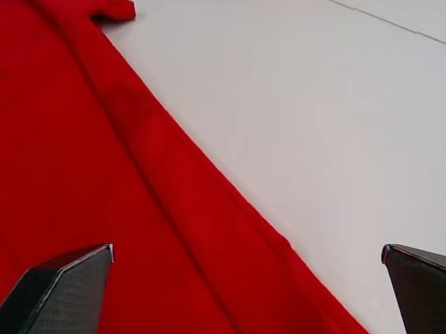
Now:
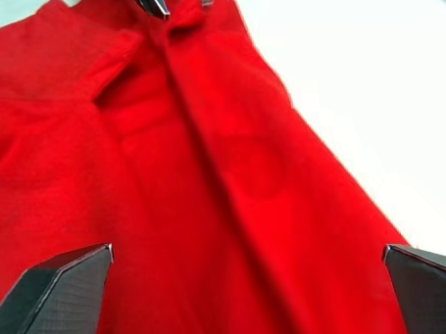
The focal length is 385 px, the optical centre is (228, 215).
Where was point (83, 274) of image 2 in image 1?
on the gripper
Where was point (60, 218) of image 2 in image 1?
out of view
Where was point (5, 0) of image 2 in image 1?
out of view
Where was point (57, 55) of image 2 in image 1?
out of view
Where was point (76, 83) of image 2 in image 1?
out of view
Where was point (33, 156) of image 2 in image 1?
out of view
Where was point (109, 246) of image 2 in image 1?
on the gripper
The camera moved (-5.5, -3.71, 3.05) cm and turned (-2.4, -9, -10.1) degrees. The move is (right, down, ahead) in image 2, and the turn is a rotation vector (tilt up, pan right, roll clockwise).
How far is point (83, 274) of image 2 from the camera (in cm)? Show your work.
Match in image 1: it moves with the camera, so can't triangulate
Estimated depth ≈ 8.4 cm
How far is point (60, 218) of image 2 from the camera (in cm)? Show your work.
Match in image 1: out of view, so can't triangulate
Estimated depth ≈ 17.0 cm
